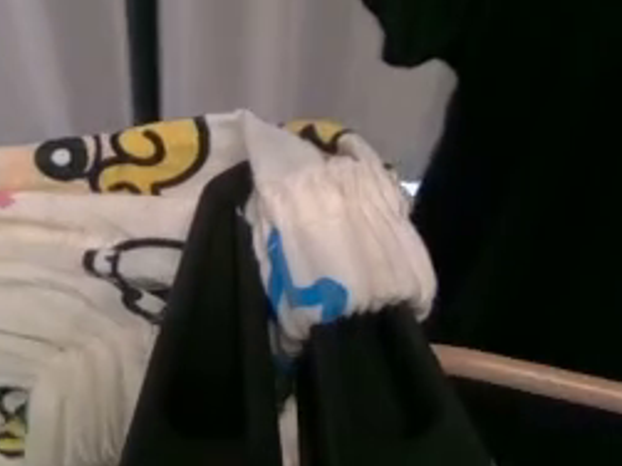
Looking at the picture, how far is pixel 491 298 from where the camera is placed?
752 mm

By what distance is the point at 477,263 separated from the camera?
2.446 ft

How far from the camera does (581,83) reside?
1.902 ft

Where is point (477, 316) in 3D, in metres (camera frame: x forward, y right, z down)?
(0.772, 0.149, 0.076)

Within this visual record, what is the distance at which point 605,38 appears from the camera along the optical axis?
55.1 cm

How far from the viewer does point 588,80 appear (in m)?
0.574

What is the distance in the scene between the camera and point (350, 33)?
132.6 centimetres

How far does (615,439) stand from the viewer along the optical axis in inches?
28.42

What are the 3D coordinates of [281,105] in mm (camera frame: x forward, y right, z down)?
(1450, -58, -229)

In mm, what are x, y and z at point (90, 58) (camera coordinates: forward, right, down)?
(1355, -386, -304)

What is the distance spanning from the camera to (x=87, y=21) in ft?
4.261

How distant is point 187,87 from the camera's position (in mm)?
1407
